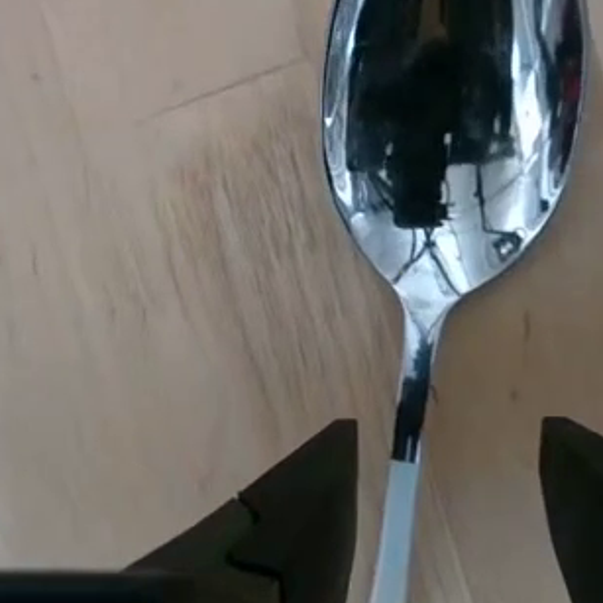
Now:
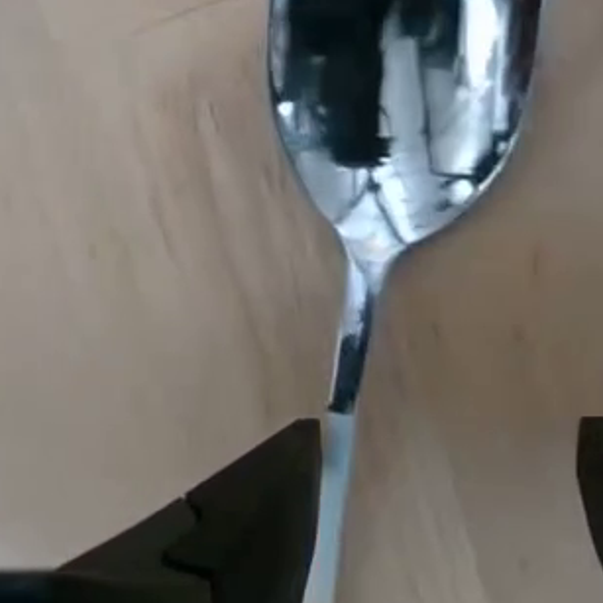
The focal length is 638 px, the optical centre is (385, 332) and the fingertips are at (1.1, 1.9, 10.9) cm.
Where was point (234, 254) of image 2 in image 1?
[244, 314]
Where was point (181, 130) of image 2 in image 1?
[197, 202]
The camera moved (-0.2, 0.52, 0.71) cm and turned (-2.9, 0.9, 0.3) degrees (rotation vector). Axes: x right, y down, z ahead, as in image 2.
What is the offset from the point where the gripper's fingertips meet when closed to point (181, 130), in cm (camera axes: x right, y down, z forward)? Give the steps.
In image 1: (197, 202)
Lens distortion: small
Without the rotation = (197, 202) rotated by (2.9, -0.9, -0.3) degrees = (183, 168)
Shift in y = 168 - 130 = 38 px
Pixels from centre = 168 - 332 = -164 px
Depth = (focal length * move down - pixels from centre * move ahead) / shift = (638 * 0.52 - (-164) * 0.71) / 38 = (331.76 - (-116.44)) / 38 = 448.2 / 38 = 11.8 cm
Right of the camera = (x - centre x) * depth / focal length = (181 - 385) * 11.8 / 638 = -3.8 cm
Down from the camera = (y - centre y) * depth / focal length = (130 - 332) * 11.8 / 638 = -3.7 cm
From the fingertips = (right, down, depth) - fingertips = (-3.8, -3.7, 11.8) - (1.1, 1.9, 10.9) = (-4.9, -5.6, 0.9) cm
Is that point where the fingertips would close? no
